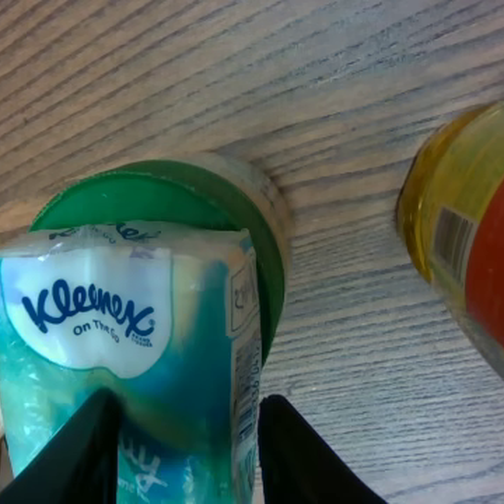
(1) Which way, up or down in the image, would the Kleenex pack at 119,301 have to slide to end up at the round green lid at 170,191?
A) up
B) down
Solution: A)
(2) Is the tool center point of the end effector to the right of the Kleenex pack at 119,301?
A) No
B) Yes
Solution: B)
